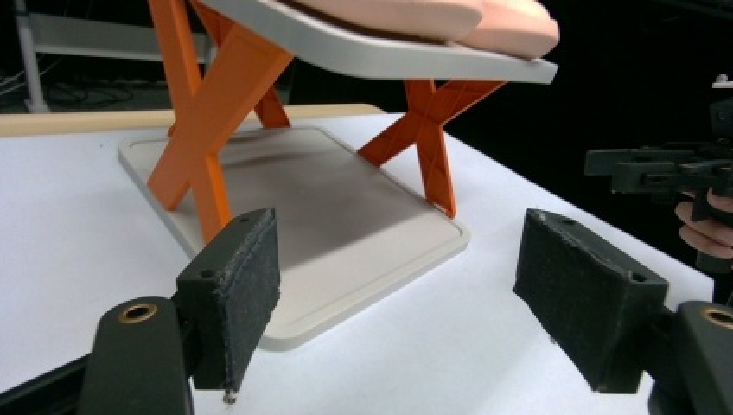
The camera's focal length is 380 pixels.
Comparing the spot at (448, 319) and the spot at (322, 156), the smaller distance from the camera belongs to the spot at (448, 319).
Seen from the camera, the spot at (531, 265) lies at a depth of 0.095 meters.
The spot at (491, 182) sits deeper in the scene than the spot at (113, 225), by 0.266 meters.
